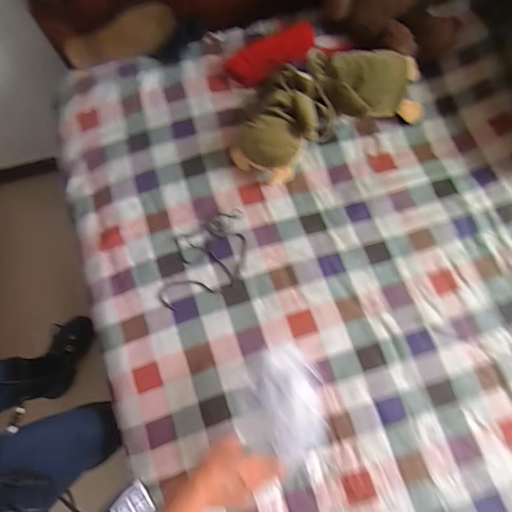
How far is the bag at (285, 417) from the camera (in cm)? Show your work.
Edge pixels: (285, 343), (285, 474)
True size ~ 22.4 cm
Size in the image = 474 - 343 = 131 px
Focal length ~ 330 px
Depth = focal length * true size / size in the image = 330 * 22.4 / 131 = 56.4 cm
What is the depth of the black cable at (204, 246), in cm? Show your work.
Edge pixels: (157, 293), (246, 244)
True size ~ 21.1 cm
Size in the image = sqrt((246 - 157)**2 + (293 - 244)**2) = 102 px
Depth = focal length * true size / size in the image = 330 * 21.1 / 102 = 68.3 cm
